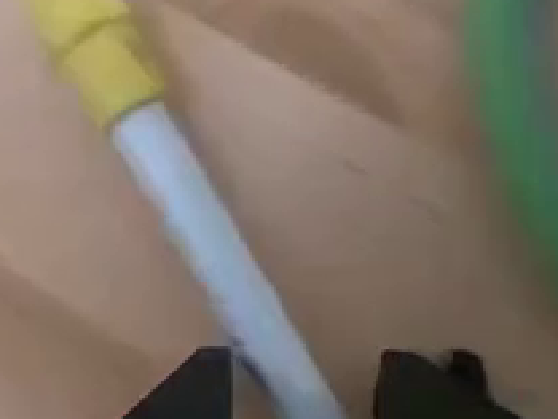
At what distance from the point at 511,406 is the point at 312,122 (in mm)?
40

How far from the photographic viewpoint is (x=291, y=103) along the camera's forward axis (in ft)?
0.336

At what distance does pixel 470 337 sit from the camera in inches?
3.94

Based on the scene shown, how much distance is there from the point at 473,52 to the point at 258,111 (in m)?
0.025

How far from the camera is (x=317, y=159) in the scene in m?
0.102

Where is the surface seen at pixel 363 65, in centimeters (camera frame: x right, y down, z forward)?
(0.9, -1.6, 10.0)

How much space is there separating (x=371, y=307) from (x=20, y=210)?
4.6 centimetres

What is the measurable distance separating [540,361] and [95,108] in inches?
2.35

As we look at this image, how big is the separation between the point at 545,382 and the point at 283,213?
3.5cm

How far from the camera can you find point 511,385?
10.0 centimetres

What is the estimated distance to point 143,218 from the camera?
0.351 feet

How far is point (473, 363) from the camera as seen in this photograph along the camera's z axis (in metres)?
0.100

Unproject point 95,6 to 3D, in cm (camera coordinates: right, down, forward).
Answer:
(-2.2, -2.4, 10.4)

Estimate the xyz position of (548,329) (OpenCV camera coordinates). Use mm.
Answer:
(30, 13, 98)

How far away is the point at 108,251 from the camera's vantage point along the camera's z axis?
10.8 cm

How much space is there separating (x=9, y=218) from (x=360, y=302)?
1.82 inches

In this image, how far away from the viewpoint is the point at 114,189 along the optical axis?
107mm

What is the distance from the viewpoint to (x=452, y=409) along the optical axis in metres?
0.087
